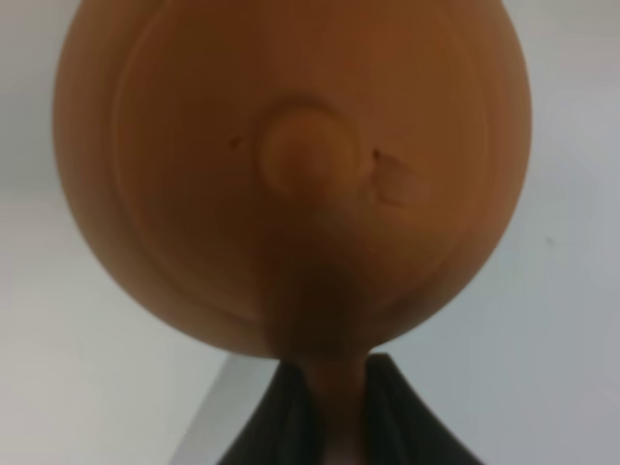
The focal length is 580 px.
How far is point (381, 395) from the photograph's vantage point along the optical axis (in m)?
0.097

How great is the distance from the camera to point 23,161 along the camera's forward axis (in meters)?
0.174

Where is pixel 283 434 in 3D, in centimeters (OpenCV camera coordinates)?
(-0.4, 2.9, 8.7)

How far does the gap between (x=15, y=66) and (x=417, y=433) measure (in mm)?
135

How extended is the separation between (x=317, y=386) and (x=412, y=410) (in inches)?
0.79

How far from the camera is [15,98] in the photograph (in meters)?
0.159

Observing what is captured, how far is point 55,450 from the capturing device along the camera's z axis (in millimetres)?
277

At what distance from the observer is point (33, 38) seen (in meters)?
0.151

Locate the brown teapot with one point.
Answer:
[291, 165]

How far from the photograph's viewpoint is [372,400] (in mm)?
99

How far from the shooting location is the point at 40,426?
270 millimetres

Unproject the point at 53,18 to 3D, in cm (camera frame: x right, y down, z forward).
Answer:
(-6.5, -5.6, 15.2)

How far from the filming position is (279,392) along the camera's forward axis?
100 mm
